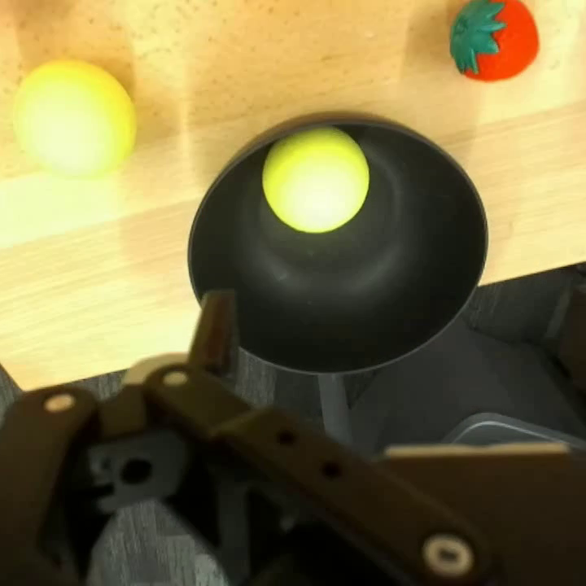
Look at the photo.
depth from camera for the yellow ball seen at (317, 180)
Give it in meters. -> Around 0.314 meters.
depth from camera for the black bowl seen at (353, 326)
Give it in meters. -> Around 0.401 meters.
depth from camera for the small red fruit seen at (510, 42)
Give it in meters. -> Around 0.293 meters.
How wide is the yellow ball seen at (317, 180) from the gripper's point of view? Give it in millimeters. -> Roughly 59 millimeters.
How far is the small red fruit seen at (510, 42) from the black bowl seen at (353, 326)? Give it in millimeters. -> Estimated: 194 millimeters.
